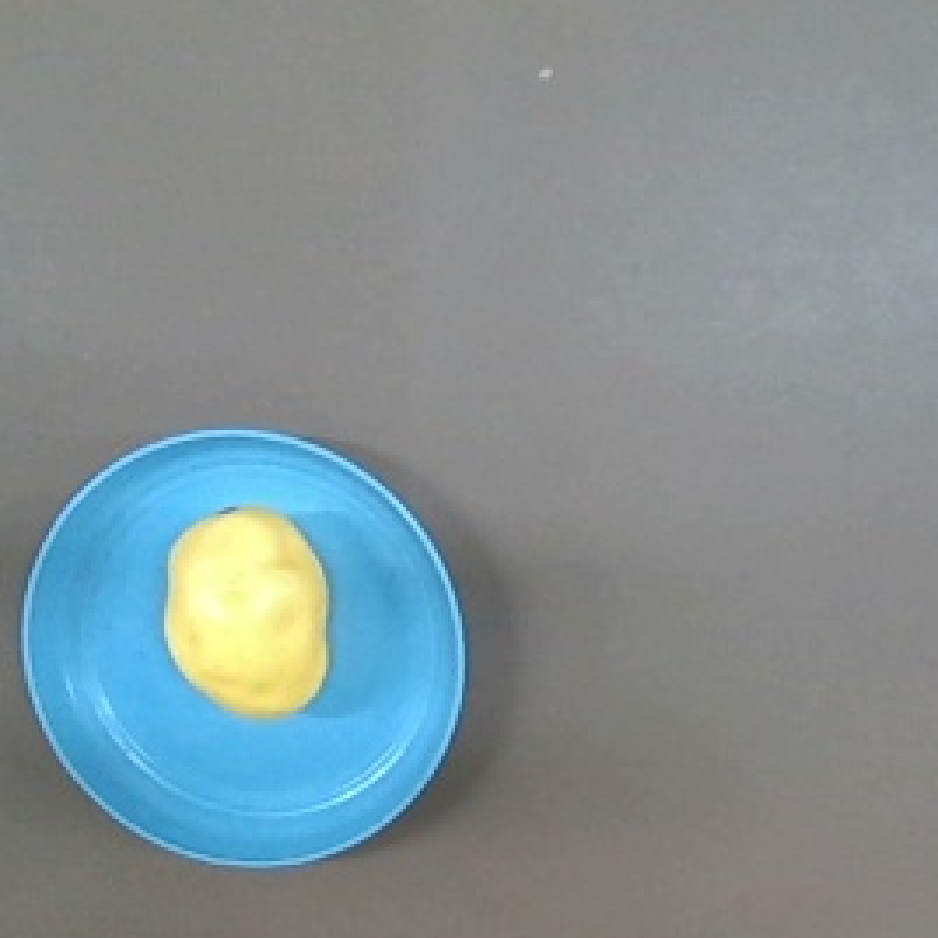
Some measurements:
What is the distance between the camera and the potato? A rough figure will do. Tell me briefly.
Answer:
Its depth is about 56 centimeters.
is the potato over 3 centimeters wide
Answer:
yes
